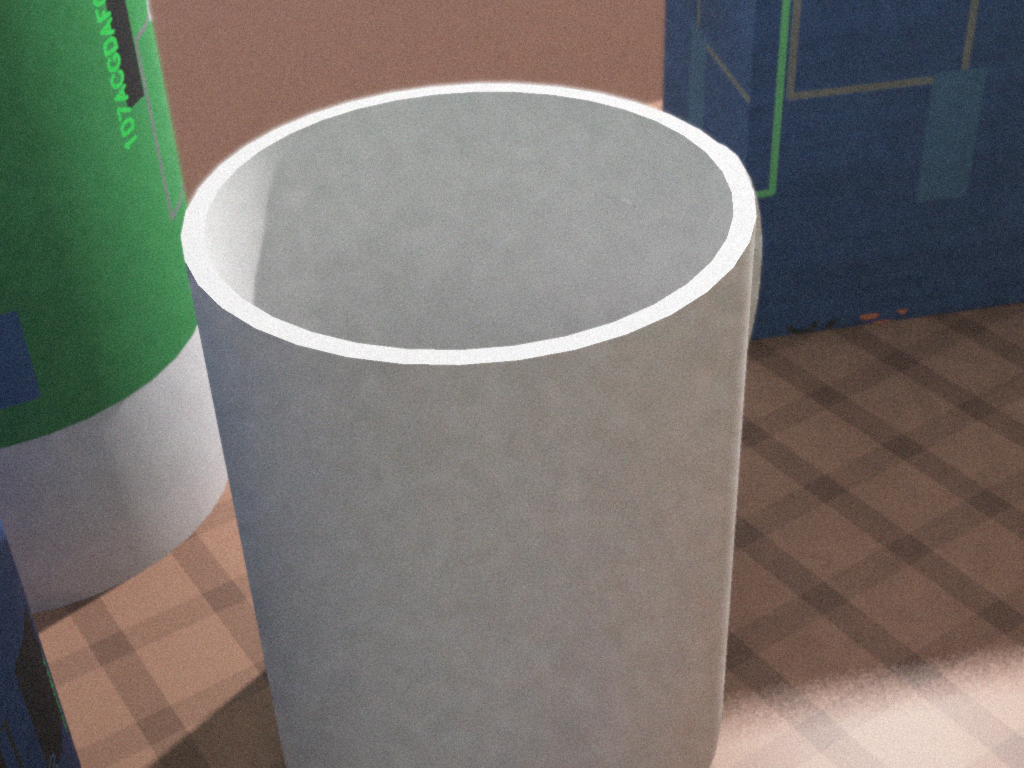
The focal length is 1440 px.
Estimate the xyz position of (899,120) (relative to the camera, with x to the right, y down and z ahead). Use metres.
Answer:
(0.085, -0.058, 0.317)

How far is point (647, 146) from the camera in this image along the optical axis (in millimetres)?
221

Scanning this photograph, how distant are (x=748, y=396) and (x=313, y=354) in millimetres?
175

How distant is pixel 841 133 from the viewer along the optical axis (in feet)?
1.038

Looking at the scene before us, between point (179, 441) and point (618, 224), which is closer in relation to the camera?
point (618, 224)

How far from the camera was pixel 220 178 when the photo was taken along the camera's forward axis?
0.207 meters

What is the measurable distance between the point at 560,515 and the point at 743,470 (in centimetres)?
13.1

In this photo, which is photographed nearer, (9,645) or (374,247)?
(9,645)

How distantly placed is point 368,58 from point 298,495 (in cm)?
261.8

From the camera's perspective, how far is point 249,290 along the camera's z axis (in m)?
0.219

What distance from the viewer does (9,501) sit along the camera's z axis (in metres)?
0.263

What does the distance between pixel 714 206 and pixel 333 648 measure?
84 millimetres

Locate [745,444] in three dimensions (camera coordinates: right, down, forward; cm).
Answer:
(5.1, 1.3, 31.3)

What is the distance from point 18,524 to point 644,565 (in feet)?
0.429

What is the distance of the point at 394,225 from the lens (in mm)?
238

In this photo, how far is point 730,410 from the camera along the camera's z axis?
0.198 metres

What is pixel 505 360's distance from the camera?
16.7 cm

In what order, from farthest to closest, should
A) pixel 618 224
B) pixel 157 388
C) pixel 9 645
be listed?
1. pixel 157 388
2. pixel 618 224
3. pixel 9 645

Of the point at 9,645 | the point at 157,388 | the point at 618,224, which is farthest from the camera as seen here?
the point at 157,388

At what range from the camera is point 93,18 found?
23.6cm

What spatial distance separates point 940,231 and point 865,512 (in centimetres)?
8.0

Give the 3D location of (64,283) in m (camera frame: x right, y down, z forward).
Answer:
(-0.077, -0.017, 0.248)
